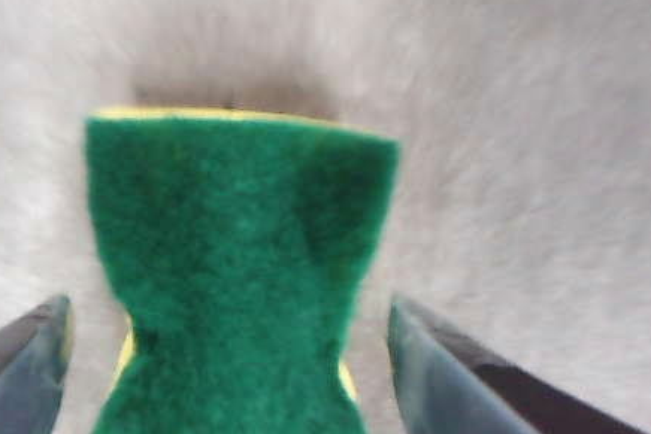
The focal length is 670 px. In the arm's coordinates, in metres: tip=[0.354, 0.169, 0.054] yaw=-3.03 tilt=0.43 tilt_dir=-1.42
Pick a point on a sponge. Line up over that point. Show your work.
Sponge: pixel (238, 221)
Going straight down, the gripper lands at: (230, 307)
Gap right in the image ≈ 0.002 m
Gap up in the image ≈ 0.018 m
Image right, in the arm's axes = (cos(yaw), sin(yaw)) = (cos(-3.03), sin(-3.03)) = (-0.994, -0.111)
Image up, in the arm's axes = (-sin(yaw), cos(yaw)) = (0.111, -0.994)
Move = gap right × image right + gap up × image up = 0.002 × (-0.994, -0.111) + 0.018 × (0.111, -0.994) = (0.000, -0.018) m
New position = tip + move = (0.354, 0.169) + (0.000, -0.018) = (0.354, 0.151) m
Length of the move = √(0.000² + (-0.018)²) = 0.018 m
Lined up already (within 0.02 m)? 0.018 < 0.02, so yes
